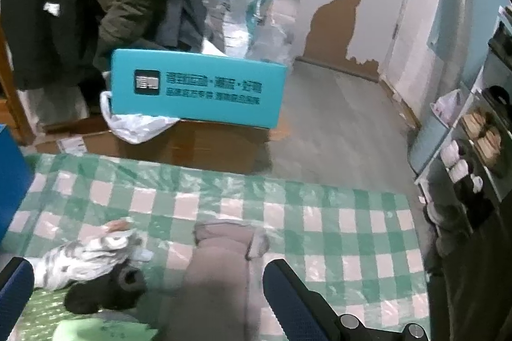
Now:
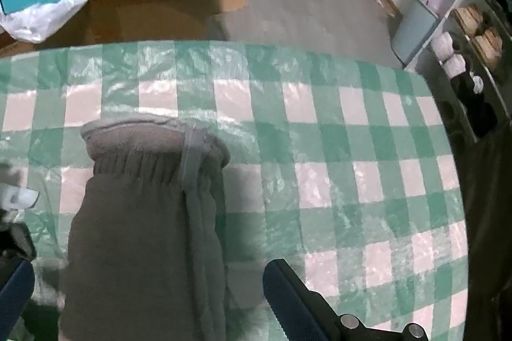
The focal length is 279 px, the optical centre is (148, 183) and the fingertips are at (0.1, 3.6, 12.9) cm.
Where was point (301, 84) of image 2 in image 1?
[315, 207]
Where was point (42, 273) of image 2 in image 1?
[149, 301]
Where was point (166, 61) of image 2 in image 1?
[239, 187]
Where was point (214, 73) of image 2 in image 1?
[265, 198]
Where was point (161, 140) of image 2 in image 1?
[241, 234]
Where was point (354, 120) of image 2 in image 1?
[346, 230]
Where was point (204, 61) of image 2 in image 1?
[260, 190]
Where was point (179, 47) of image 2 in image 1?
[247, 179]
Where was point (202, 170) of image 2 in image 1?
[258, 253]
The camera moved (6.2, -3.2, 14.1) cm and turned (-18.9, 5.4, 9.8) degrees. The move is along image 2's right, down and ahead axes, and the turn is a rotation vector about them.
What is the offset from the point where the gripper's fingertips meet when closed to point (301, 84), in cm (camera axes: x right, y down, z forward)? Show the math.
Same point in image 1: (315, 207)
Lens distortion: too large to triangulate
Depth: about 19.9 cm
Right of the camera: about 13.0 cm
Down from the camera: about -8.4 cm
Offset = (right, down, depth) - fingertips = (13.0, -8.4, 19.9) - (0.1, 3.6, 12.9) = (12.9, -12.0, 7.0) cm
If I closed now, would that point be between the fingertips? no
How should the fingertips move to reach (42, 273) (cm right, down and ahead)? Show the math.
Same point in image 1: (149, 301)
Lens distortion: too large to triangulate
Depth: about 18.1 cm
Right of the camera: about -7.6 cm
Down from the camera: about 6.4 cm
Offset = (right, down, depth) - fingertips = (-7.6, 6.4, 18.1) - (0.1, 3.6, 12.9) = (-7.7, 2.8, 5.2) cm
If I closed now, would that point be between the fingertips? no
